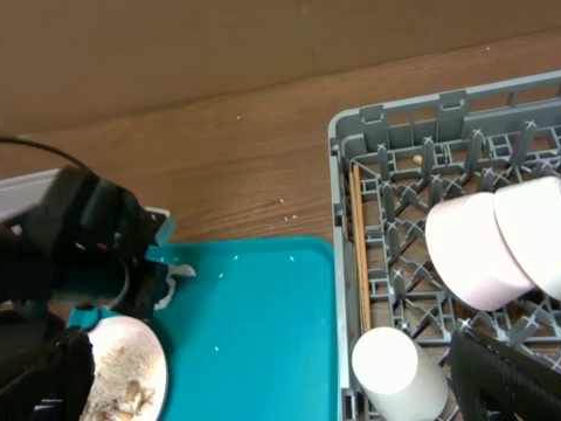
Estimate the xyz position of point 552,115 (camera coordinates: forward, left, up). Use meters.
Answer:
(0.460, -0.327, 0.115)

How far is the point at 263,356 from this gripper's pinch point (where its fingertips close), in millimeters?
400

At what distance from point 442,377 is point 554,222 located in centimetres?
17.3

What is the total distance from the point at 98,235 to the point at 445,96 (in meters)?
0.413

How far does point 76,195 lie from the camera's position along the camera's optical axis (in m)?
0.335

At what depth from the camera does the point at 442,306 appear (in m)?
0.427

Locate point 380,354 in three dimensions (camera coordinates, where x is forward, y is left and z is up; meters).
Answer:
(0.328, -0.086, -0.124)

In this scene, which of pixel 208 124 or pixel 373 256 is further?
pixel 208 124

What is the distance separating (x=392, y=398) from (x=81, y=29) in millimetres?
711

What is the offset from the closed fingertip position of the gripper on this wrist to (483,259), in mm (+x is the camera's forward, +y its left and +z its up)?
(250, -185, -9)

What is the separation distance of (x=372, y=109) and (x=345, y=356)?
11.53 inches

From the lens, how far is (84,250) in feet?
1.158

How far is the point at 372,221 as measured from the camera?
50.2 cm

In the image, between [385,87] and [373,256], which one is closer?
[373,256]

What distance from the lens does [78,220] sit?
339mm

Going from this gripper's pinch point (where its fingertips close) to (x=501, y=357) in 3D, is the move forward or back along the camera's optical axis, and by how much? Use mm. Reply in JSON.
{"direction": "back", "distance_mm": 19}

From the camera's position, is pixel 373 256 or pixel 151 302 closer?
pixel 151 302

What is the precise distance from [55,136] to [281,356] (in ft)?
2.417

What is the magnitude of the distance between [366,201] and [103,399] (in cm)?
43.3

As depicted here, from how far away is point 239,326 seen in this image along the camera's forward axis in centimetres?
49.4

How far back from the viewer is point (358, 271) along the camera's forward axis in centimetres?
44.0

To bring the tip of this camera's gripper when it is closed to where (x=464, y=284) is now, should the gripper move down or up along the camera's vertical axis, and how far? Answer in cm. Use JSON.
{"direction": "down", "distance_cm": 3.4}

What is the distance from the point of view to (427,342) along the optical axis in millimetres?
411

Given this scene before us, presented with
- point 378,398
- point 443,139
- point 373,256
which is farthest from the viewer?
point 443,139

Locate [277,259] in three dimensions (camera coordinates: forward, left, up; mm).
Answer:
(526, 4, -67)

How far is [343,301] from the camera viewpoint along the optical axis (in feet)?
1.219

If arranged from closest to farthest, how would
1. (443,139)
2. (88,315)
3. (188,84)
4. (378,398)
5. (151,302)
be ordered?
(378,398) → (151,302) → (443,139) → (88,315) → (188,84)
